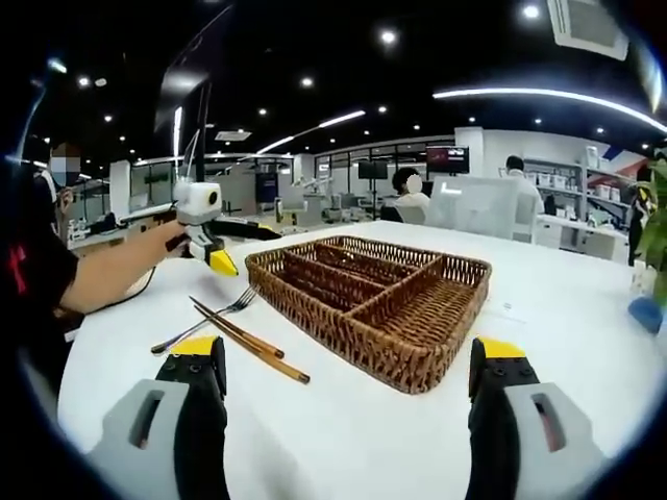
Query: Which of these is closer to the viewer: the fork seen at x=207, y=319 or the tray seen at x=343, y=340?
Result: The tray
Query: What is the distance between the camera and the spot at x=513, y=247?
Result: 60.6 cm
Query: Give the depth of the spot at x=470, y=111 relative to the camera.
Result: 343.0 cm
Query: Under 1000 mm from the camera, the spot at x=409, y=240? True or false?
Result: True
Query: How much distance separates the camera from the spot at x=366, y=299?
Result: 27.9 cm
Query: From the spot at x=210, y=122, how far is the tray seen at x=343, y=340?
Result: 536.8 cm
